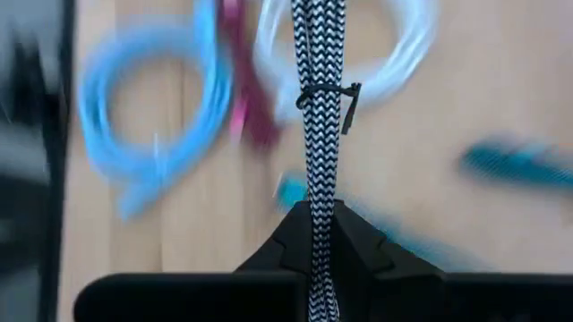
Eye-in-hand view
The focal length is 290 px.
What's the distance from my viewpoint to pixel (531, 263) (cm)? No need to be exact.
18
I'd like to know the distance between pixel (118, 272) and pixel (558, 28). Give it in cm. No need to be exact.
38
How far does the camera sit from pixel (491, 161) (cm)? No need to be exact.
20
What's the distance to pixel (86, 280) from the camera position (cm)? No need to be exact.
23
how far is pixel (491, 161) from pixel (348, 173) in real life
Give it in cm. No need to be exact.
10
